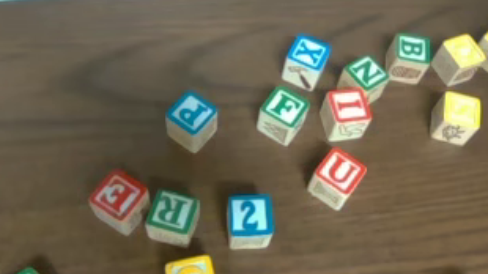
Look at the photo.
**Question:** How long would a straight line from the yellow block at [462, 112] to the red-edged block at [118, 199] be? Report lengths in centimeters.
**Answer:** Around 27.5 cm.

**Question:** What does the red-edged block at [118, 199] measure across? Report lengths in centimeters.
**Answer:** Around 3.8 cm.

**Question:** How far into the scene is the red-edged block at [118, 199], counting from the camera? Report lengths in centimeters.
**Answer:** Around 35.1 cm.

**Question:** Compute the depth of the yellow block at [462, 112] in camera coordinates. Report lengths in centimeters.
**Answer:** Around 41.3 cm.

